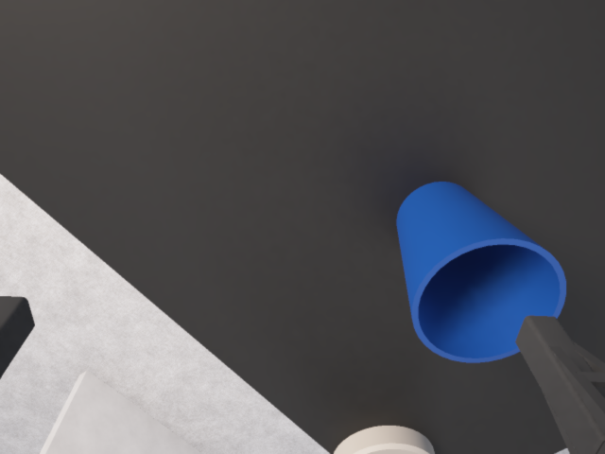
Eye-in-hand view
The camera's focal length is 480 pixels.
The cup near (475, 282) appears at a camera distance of 286 mm.
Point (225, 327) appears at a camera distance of 347 mm.
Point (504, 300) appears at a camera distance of 265 mm.
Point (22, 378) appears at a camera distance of 1543 mm.
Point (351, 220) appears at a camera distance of 309 mm.
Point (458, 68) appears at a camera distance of 266 mm.
